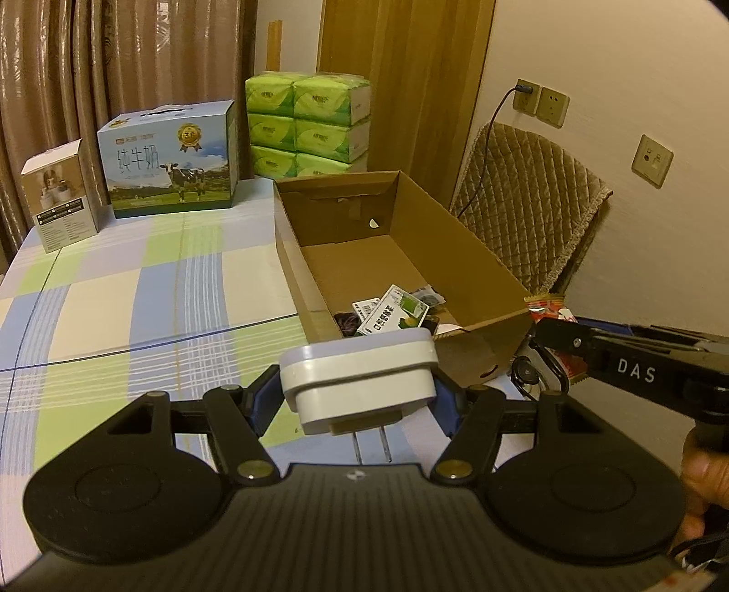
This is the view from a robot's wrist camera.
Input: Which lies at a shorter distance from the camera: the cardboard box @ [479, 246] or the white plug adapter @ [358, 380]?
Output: white plug adapter
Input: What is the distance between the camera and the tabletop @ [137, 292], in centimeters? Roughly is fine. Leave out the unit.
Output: 45
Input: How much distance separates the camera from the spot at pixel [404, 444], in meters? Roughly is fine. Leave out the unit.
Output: 0.33
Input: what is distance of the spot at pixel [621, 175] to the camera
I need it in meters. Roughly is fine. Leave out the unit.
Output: 0.55
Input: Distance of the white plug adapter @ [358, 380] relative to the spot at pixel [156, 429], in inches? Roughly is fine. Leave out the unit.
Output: 3
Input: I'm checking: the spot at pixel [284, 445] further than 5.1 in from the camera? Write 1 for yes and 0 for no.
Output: 1
